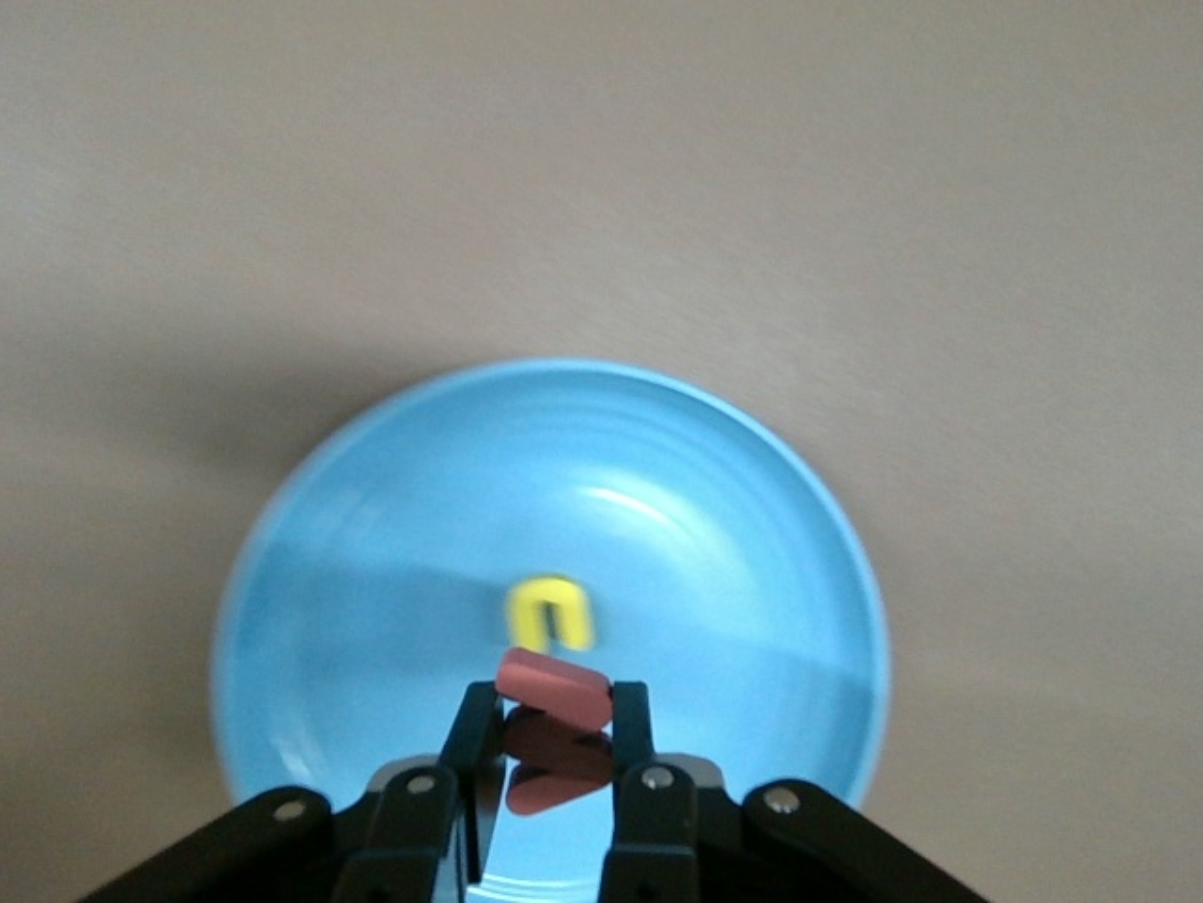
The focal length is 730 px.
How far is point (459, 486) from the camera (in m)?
0.222
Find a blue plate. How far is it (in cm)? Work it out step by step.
Position in the image: (608, 475)
Edge pixels: (229, 584), (872, 580)
Size in pixels = √((872 - 229)² + (584 - 580)²) = 643 px
True size ≈ 18.6 cm
Depth = focal length × true size / size in pixels = 730 × 18.6 / 643 = 21.1 cm
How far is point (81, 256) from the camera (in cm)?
21.3
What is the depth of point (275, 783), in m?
0.215
